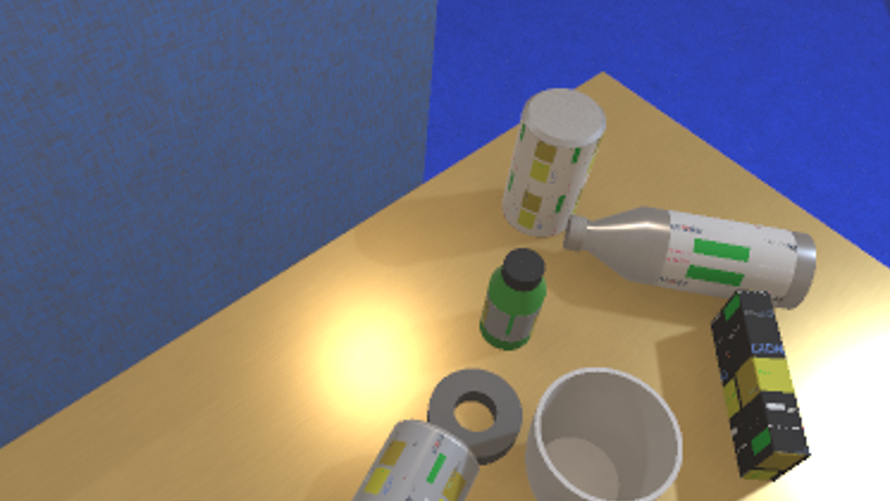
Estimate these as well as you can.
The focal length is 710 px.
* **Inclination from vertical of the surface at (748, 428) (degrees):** 0°
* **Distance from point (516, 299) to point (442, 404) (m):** 0.096 m
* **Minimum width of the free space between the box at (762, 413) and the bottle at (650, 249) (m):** 0.010 m
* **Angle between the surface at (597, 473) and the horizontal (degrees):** 0°
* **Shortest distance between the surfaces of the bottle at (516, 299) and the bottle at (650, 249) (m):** 0.058 m
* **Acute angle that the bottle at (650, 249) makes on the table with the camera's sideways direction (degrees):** 9°
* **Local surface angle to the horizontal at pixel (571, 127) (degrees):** 1°
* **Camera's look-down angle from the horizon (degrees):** 54°
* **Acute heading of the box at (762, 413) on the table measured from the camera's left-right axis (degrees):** 88°
